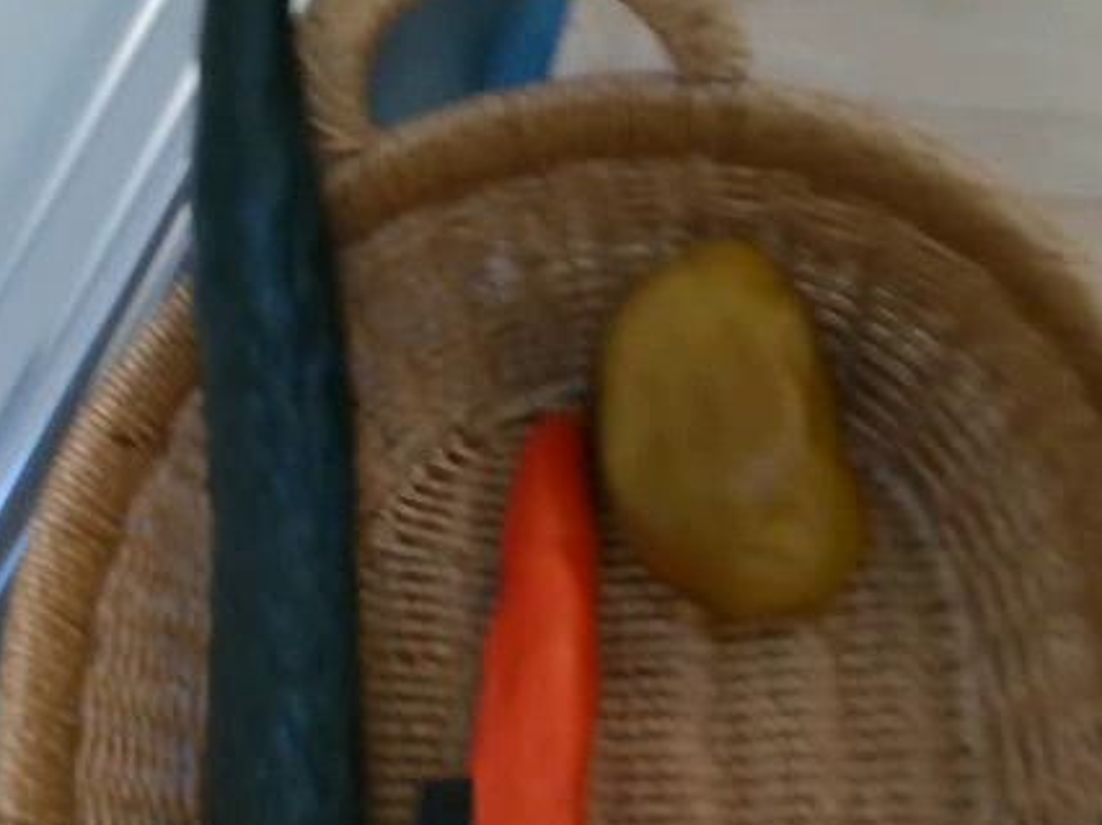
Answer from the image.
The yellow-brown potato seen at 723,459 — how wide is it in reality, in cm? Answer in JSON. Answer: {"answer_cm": 5.3}
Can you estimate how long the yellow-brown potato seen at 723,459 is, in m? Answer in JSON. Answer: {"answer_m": 0.085}
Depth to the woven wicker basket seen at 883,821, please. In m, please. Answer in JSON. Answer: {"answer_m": 0.362}
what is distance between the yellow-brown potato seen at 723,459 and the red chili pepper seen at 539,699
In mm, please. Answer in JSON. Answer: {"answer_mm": 70}
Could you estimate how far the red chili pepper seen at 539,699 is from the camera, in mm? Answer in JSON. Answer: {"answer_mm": 361}
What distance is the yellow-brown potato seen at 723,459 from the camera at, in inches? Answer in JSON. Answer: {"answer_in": 13.6}
